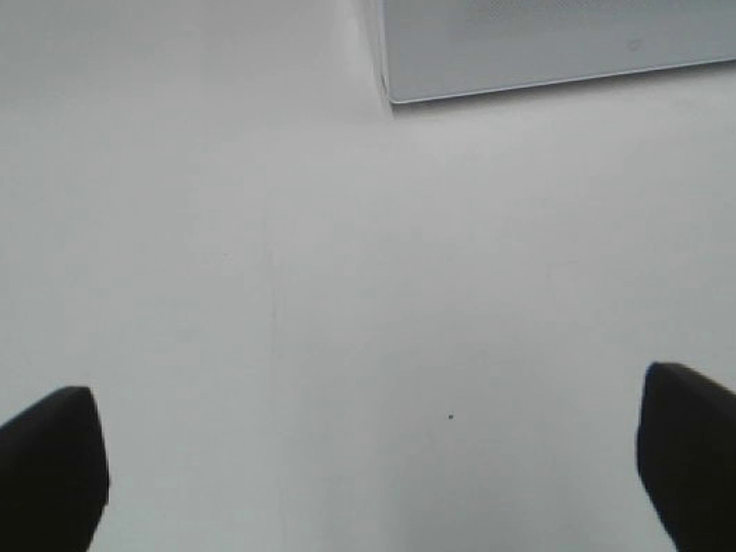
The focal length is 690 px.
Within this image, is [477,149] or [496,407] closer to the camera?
[496,407]

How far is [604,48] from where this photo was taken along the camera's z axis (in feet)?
1.48

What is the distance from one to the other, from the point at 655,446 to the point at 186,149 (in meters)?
0.43

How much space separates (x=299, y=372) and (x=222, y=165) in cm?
17.7

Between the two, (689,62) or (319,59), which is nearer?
(689,62)

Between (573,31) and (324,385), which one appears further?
(573,31)

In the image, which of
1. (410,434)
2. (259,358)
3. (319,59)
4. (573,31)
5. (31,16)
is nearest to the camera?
(410,434)

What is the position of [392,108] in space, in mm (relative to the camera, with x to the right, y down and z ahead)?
(18, -122, 497)

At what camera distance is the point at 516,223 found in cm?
42.3

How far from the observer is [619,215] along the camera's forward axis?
41.8 cm

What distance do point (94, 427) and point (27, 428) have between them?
0.062ft

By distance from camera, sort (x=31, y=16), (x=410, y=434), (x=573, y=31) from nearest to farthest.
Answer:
(x=410, y=434)
(x=573, y=31)
(x=31, y=16)

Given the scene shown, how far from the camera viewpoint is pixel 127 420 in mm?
369

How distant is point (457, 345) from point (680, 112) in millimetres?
236

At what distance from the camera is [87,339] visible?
0.40 metres

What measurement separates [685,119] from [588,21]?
95 mm

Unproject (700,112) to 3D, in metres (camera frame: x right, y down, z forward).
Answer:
(0.223, -0.110, 0.461)

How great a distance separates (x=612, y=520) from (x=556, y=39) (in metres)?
0.29

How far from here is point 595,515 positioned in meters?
0.32

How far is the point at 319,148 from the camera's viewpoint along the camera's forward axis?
0.48m

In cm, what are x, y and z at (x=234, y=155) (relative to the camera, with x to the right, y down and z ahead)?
(-9.4, -8.5, 48.4)

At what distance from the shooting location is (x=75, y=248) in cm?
44.6

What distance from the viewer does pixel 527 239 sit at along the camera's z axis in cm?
41.5
